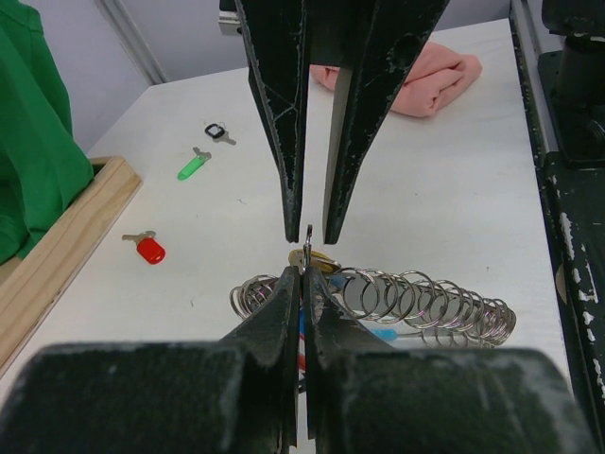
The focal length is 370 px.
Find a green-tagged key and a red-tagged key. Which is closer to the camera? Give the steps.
Green-tagged key: at (196, 163), depth: about 52.1 cm
Red-tagged key: at (149, 250), depth: about 42.2 cm
Comparison: 42.2 < 52.1
Answer: red-tagged key
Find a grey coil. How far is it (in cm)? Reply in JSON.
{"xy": [440, 309], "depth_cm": 17.3}
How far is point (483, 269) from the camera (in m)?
0.291
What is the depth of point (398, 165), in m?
0.399
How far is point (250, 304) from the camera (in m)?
0.150
